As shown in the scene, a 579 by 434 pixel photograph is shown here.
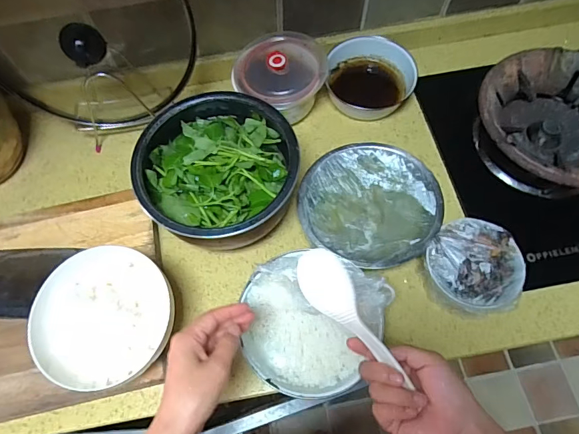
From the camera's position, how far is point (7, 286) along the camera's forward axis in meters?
0.56

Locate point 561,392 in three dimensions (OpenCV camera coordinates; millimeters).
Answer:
(874, 567, 1323)

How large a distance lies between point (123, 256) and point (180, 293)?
108 mm

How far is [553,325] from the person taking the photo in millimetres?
585

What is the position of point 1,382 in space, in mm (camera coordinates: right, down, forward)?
(-390, 224, 524)

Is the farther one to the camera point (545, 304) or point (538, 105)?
point (538, 105)

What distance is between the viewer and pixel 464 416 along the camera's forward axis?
14.42 inches

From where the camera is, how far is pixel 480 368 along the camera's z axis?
55.48 inches

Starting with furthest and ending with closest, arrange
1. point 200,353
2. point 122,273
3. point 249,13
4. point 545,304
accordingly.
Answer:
point 249,13
point 545,304
point 122,273
point 200,353

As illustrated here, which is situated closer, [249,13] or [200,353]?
[200,353]

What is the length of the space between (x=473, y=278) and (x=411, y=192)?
152mm

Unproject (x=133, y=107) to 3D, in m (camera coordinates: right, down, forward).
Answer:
(-0.291, -0.205, 0.735)

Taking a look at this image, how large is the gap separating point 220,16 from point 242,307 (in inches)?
19.69

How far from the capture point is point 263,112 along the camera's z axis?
0.58m

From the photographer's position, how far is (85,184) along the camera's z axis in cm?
67.8

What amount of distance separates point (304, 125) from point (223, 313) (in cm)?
42.1

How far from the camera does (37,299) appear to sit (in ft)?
1.61

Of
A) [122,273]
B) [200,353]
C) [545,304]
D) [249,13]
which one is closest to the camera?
[200,353]

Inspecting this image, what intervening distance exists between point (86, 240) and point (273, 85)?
0.39 m

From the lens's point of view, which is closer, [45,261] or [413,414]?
[413,414]

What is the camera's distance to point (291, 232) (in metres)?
0.64

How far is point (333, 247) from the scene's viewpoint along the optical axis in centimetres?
57.8

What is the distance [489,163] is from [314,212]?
32.1cm
